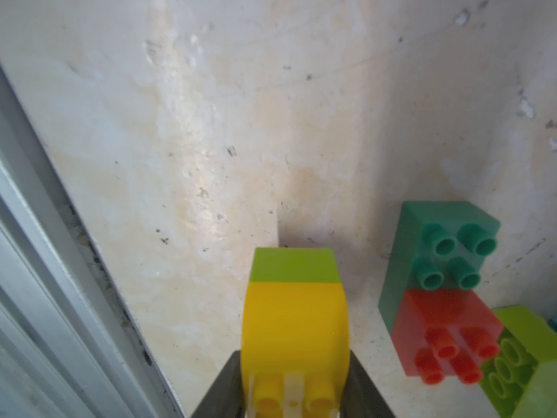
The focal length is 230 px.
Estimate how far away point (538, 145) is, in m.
0.10
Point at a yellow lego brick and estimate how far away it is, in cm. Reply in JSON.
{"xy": [295, 350], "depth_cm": 6.9}
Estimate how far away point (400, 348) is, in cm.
11.2
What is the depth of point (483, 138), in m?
0.10
